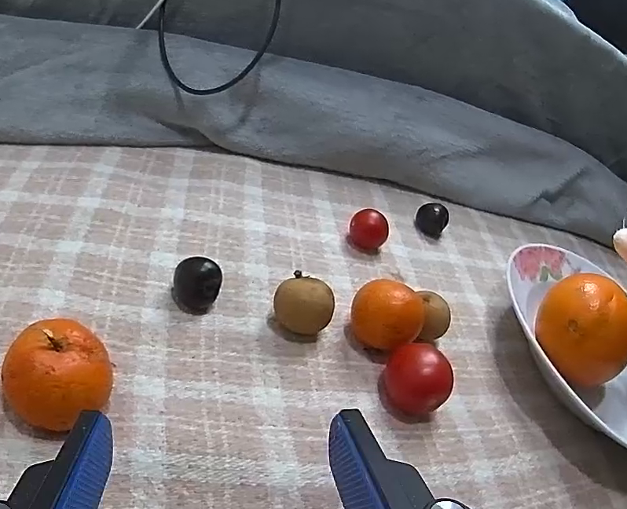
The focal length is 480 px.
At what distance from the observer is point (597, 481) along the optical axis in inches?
8.38

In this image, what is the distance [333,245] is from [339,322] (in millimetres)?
64

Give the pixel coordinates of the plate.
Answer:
[616,418]

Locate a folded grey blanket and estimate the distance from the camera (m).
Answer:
[230, 102], 0.327 m

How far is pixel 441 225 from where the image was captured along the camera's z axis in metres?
0.343

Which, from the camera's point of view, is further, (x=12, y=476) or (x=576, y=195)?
(x=576, y=195)

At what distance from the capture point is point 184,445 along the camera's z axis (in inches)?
6.32

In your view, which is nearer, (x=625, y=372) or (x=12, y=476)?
(x=12, y=476)

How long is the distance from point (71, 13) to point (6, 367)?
286mm

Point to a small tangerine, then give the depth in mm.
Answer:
(386, 314), 223 mm

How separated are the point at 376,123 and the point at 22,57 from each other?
0.263m

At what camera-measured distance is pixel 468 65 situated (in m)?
0.392

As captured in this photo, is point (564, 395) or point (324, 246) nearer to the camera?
point (564, 395)

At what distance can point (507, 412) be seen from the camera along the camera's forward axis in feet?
0.764

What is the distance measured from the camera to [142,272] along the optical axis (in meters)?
0.225

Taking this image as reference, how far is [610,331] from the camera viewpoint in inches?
8.74

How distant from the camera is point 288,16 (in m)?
0.340

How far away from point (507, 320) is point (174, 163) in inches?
9.63

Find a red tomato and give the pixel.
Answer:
[416,375]

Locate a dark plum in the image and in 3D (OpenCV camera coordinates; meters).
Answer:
[198,284], at (-0.052, 0.014, 0.213)

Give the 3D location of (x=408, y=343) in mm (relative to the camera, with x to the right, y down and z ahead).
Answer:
(45, 40, 218)

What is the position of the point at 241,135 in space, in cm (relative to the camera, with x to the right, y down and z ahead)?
(-4.9, -8.6, 33.6)

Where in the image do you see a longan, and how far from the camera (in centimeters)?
(304, 305), 21.6 centimeters
